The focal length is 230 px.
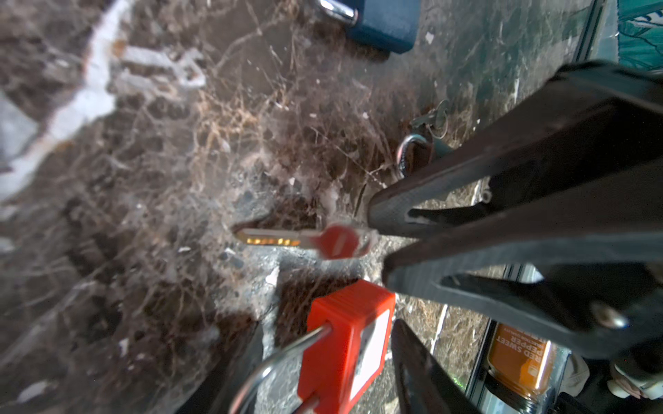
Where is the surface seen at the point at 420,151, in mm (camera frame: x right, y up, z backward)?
(56, 26, -136)

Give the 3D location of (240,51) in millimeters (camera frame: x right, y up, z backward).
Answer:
(-29, 48, -81)

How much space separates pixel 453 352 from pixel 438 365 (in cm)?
17.8

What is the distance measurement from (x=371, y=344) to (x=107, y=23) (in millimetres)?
133

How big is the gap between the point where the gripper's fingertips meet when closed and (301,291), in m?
0.02

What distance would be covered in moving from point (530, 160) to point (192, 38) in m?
0.12

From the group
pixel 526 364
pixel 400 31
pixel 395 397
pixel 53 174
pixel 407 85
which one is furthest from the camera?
pixel 526 364

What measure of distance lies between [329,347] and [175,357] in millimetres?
55

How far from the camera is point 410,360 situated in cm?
7.5

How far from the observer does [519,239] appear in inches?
2.21

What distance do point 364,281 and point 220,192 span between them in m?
0.08

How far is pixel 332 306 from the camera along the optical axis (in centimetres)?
9.2

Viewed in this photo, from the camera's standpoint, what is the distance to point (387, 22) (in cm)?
9.9

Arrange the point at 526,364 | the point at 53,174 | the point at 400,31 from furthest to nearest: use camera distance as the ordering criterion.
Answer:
the point at 526,364
the point at 400,31
the point at 53,174

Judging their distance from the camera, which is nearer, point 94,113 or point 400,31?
point 94,113

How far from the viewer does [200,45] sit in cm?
7.4

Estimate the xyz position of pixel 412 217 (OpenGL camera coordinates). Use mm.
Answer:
(36, -7, -94)

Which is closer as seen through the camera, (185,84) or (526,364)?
(185,84)

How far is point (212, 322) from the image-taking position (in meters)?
0.09

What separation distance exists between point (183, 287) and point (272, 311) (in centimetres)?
3.7

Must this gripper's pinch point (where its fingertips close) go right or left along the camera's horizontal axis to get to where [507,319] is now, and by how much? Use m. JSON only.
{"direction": "right", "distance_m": 0.060}

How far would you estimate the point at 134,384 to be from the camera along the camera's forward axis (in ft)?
0.25

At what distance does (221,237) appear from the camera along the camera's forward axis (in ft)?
0.28

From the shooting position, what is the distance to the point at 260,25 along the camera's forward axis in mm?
83

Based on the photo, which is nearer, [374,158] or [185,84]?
[185,84]

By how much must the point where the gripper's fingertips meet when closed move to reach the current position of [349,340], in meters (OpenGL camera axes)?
(0.010, 0.002, 0.008)

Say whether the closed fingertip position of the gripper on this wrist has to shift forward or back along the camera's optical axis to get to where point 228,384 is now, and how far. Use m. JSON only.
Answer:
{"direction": "back", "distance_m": 0.030}
